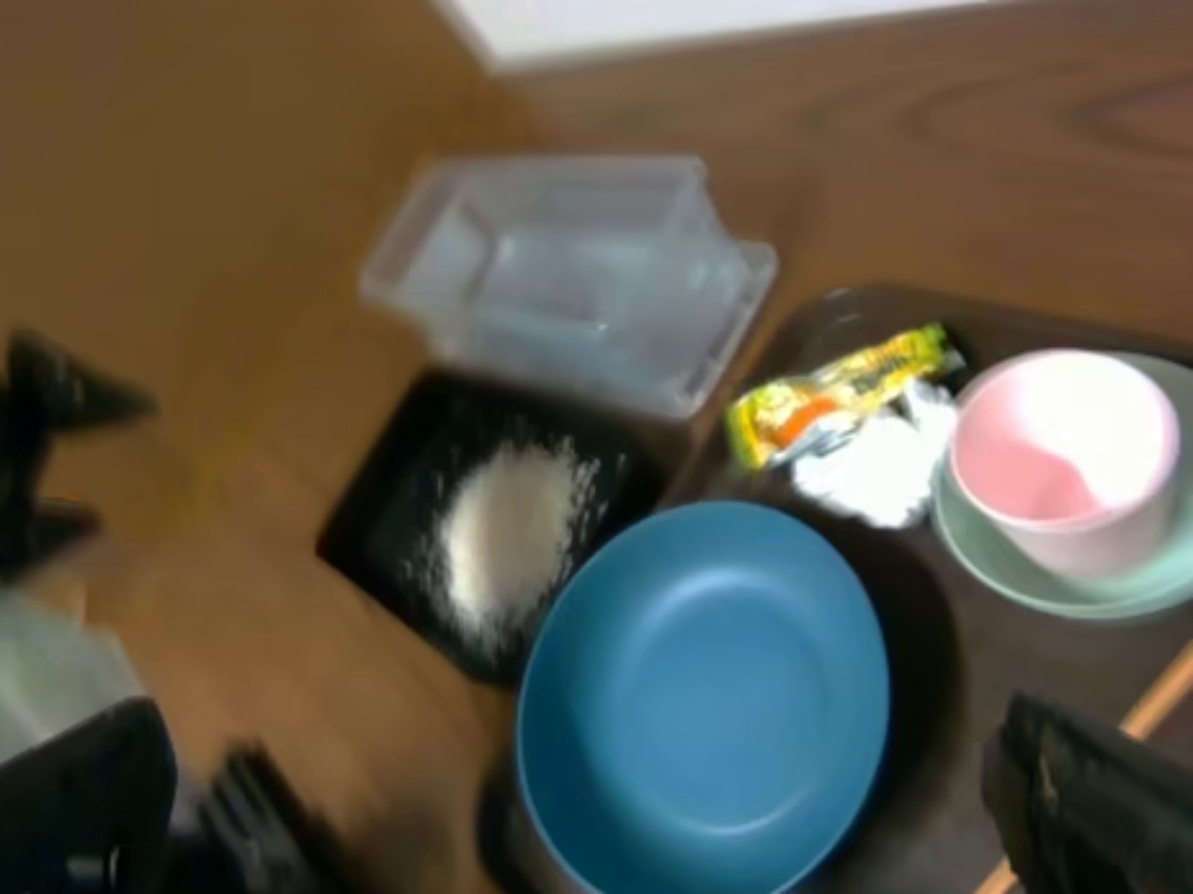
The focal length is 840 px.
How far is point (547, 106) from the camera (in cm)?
88.8
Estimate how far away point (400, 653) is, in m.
0.612
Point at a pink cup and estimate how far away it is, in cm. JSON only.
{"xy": [1070, 436], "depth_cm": 32.3}
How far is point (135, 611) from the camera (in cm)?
90.2
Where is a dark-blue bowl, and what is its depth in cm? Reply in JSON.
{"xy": [704, 704], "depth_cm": 44.6}
